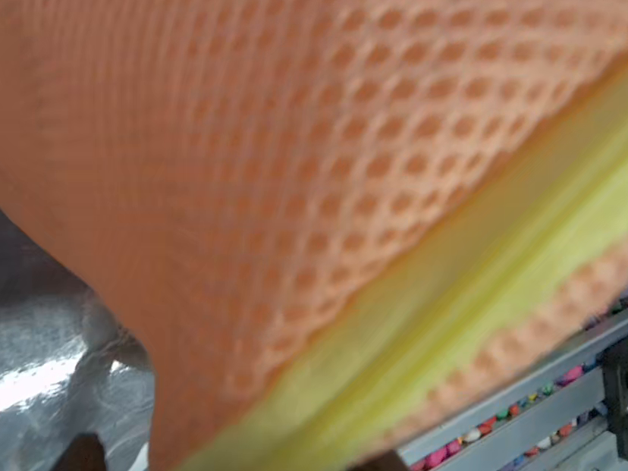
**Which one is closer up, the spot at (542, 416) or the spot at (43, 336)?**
spot at (43, 336)

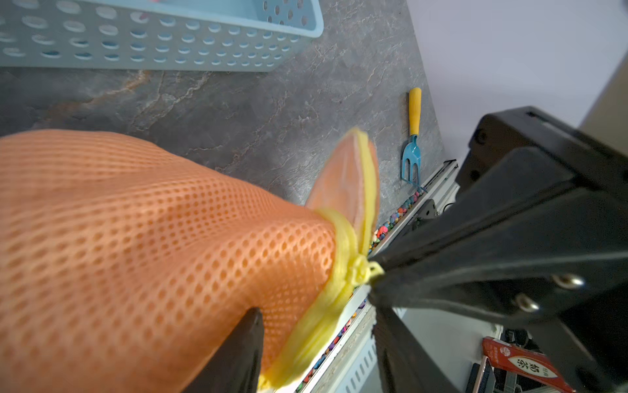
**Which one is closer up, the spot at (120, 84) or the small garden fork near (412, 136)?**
spot at (120, 84)

